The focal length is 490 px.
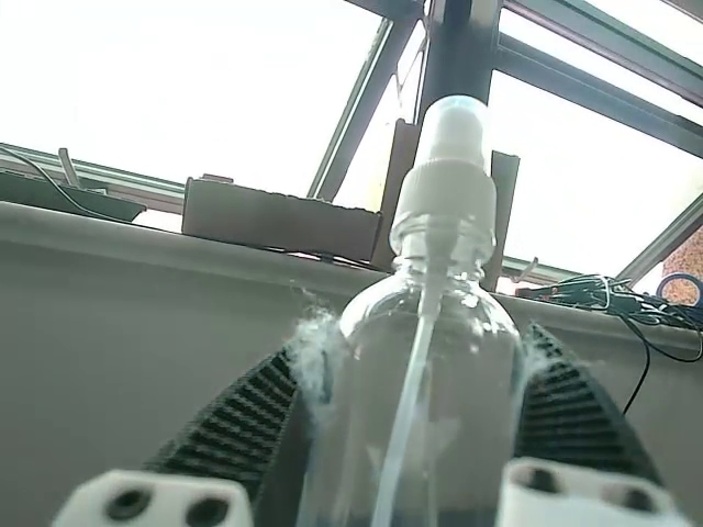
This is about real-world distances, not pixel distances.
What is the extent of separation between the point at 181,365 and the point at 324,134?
0.511 m

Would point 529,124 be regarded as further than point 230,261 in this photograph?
Yes

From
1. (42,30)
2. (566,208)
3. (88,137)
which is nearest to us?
(42,30)

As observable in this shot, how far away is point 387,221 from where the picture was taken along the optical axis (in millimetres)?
572

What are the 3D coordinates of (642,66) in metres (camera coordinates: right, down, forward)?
(0.406, -0.273, 0.692)

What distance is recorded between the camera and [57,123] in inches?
29.77

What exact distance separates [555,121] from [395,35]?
0.317 metres

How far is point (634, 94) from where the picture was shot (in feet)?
2.452

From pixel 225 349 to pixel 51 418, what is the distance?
0.488 ft

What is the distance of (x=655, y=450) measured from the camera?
0.703m

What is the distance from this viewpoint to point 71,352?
0.414m

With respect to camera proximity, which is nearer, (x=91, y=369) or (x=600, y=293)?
(x=91, y=369)

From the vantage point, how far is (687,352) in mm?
695

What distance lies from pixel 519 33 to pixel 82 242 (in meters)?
0.601

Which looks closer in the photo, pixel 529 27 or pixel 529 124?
pixel 529 27

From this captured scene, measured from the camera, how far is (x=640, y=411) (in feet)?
2.266

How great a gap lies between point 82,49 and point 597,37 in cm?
70.8

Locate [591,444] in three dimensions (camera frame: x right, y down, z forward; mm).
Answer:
(40, 30, 83)

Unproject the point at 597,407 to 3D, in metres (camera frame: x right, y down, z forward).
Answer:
(0.044, 0.026, 0.090)

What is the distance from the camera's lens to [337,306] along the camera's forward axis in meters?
0.497

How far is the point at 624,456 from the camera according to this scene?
0.257ft

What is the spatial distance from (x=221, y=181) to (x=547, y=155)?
61.2 cm

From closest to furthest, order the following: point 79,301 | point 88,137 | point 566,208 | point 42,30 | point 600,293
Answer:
point 79,301, point 600,293, point 42,30, point 88,137, point 566,208
